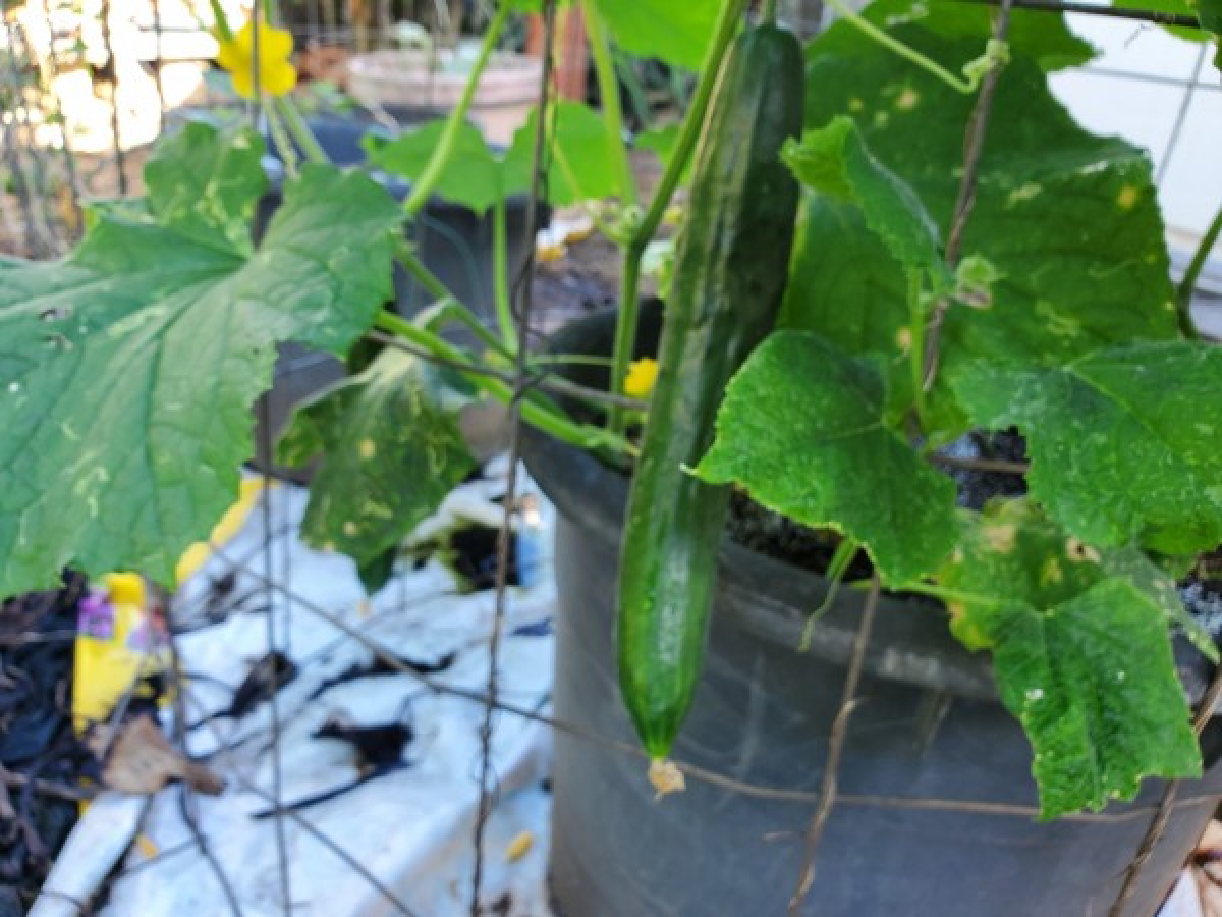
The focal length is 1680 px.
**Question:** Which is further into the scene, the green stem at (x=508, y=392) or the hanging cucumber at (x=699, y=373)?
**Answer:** the green stem

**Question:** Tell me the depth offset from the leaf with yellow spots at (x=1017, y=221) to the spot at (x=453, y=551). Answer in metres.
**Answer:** approximately 0.363 m

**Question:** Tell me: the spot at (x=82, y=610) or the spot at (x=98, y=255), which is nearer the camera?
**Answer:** the spot at (x=98, y=255)

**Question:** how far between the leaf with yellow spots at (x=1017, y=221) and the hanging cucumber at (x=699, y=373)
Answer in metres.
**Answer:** approximately 0.128 m

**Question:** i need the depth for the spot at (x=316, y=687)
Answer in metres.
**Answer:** approximately 0.837 m

